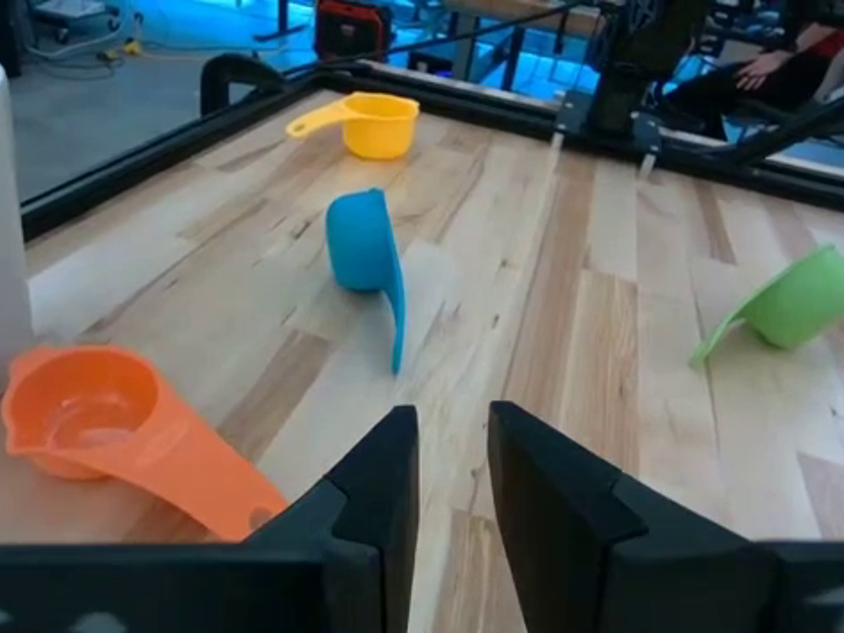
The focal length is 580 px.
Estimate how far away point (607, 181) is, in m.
0.625
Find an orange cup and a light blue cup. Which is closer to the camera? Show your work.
Orange cup: pixel (101, 422), depth ~ 26.4 cm
Light blue cup: pixel (360, 229), depth ~ 35.4 cm
Compare the depths: 26.4 < 35.4
Closer: orange cup
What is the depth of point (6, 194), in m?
0.248
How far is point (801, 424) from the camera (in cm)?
34.4
